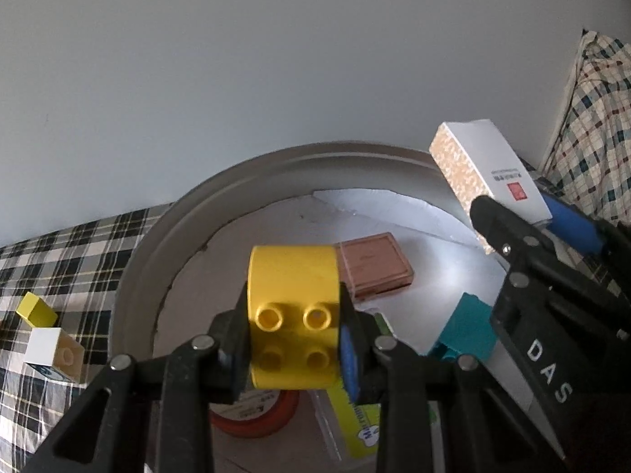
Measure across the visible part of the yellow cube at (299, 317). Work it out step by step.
Physical size ~ 2.9 cm
Endpoints: (248, 317), (339, 317)
Size in the image = 339 - 248 = 91 px
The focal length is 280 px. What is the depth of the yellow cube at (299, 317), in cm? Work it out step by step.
Depth = focal length * physical size / size in the image = 280 * 2.9 / 91 = 8.9 cm
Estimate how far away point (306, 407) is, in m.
0.12
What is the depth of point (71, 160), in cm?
22.5
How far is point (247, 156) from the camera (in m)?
0.28
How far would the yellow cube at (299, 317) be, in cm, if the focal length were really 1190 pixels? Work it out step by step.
Depth = focal length * physical size / size in the image = 1190 * 2.9 / 91 = 37.9 cm
